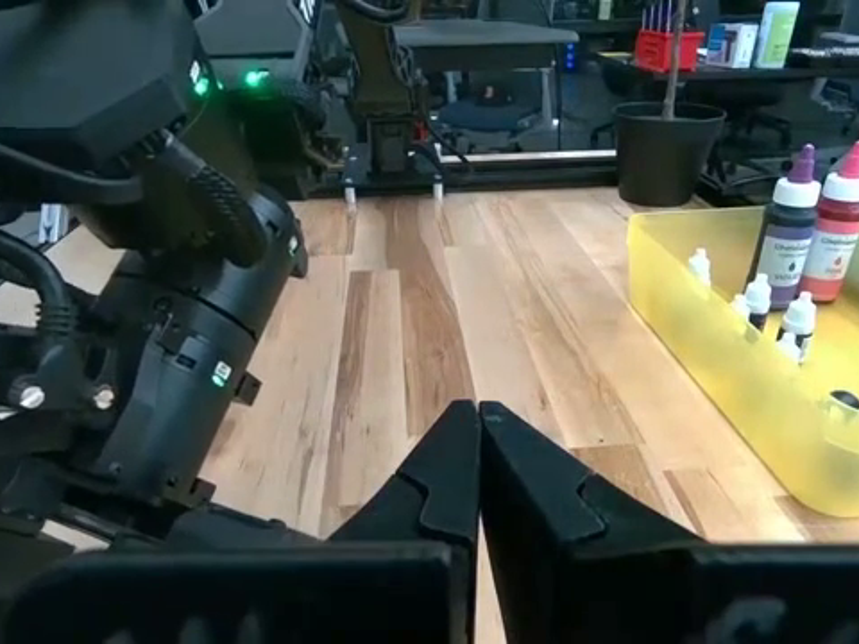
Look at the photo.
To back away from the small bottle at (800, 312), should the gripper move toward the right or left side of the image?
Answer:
Left.
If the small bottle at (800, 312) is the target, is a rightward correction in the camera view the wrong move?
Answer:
No.
